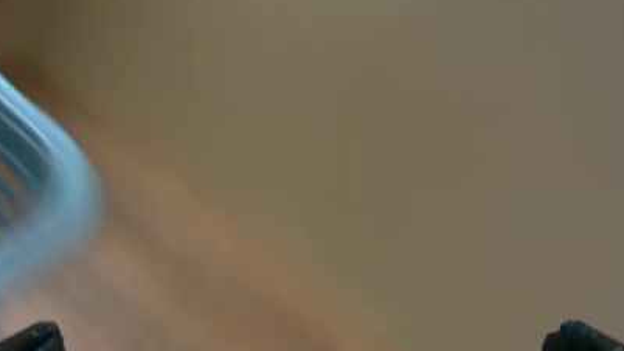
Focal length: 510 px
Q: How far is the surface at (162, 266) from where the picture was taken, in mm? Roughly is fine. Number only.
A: 647
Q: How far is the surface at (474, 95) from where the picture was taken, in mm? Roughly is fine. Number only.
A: 539
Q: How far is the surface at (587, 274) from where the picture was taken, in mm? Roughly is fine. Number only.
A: 567
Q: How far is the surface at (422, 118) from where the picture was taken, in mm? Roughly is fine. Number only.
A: 571
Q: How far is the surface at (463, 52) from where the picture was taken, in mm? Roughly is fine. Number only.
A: 526
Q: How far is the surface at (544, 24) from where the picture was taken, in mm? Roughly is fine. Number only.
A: 485
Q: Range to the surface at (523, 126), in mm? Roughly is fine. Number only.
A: 531
